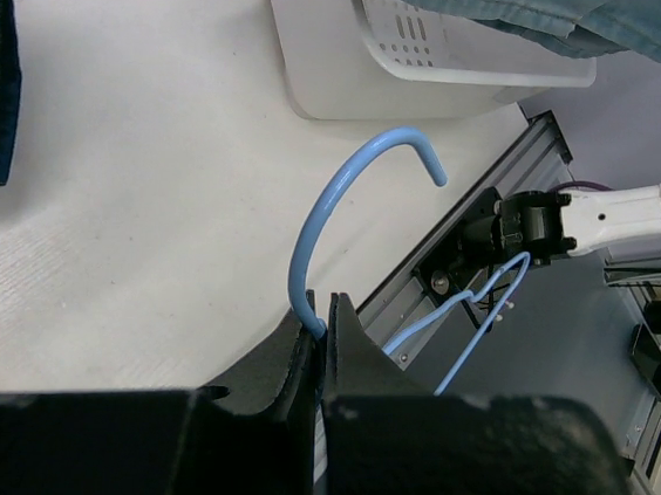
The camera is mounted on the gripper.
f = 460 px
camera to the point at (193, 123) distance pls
44.1 centimeters.

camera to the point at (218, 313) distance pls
42.7 centimeters.

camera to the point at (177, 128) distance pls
43.2 centimeters.

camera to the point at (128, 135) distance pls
40.8 centimeters.

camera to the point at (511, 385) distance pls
62.2 centimeters.

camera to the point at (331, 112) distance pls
47.3 centimeters.

